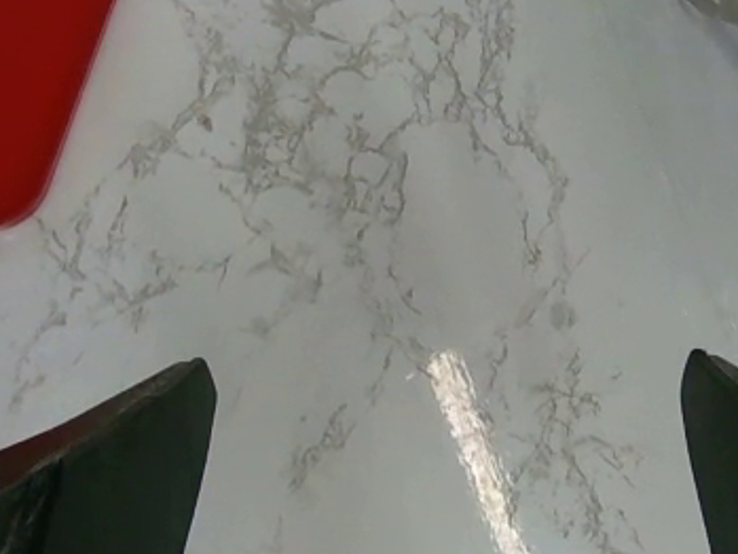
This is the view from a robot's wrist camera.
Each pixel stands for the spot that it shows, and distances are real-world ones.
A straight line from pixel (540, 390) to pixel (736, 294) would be 11.4 cm long.
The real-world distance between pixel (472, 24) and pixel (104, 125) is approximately 16.9 cm.
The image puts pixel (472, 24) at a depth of 38.5 cm.
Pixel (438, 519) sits 35.0 cm from the camera.
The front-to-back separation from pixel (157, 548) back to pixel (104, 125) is 22.4 cm.
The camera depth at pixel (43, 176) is 33.8 cm.
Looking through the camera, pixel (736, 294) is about 39.1 cm away.
